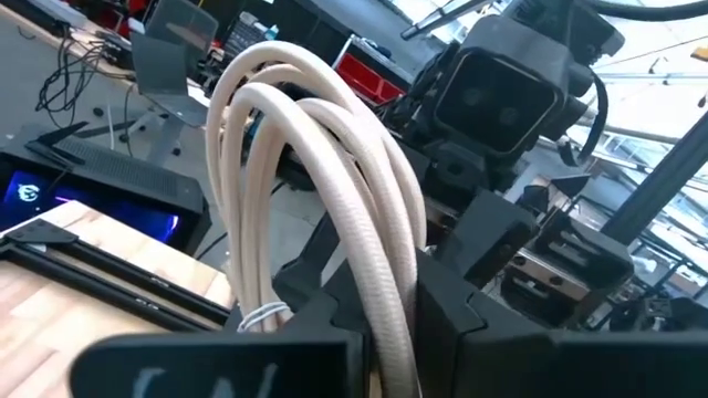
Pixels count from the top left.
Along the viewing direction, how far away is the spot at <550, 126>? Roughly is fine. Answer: 0.17m
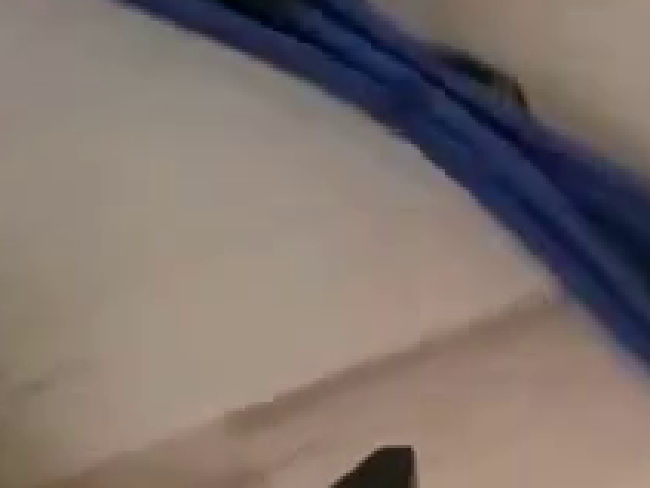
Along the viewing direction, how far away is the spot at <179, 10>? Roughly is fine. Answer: 0.13m
